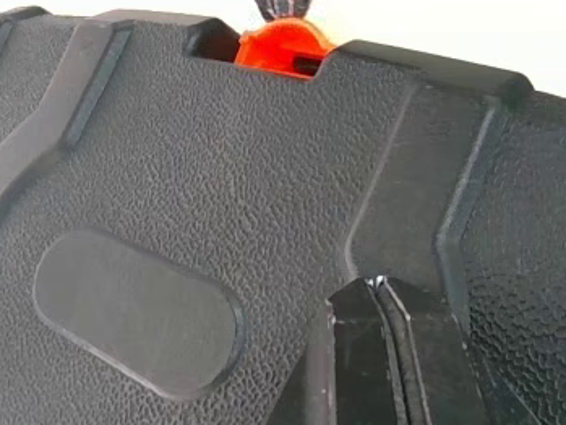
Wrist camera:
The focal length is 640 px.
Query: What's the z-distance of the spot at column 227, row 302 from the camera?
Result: 11.5 cm
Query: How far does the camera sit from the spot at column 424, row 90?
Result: 11.4 cm
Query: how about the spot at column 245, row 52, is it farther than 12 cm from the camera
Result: yes
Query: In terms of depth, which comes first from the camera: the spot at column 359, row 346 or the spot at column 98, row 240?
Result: the spot at column 359, row 346
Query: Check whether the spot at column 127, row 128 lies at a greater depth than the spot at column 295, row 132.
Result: yes
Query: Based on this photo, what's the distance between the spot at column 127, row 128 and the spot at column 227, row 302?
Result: 5.2 cm
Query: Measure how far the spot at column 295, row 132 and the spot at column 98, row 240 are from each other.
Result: 4.9 cm
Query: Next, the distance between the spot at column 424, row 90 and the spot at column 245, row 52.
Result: 4.8 cm
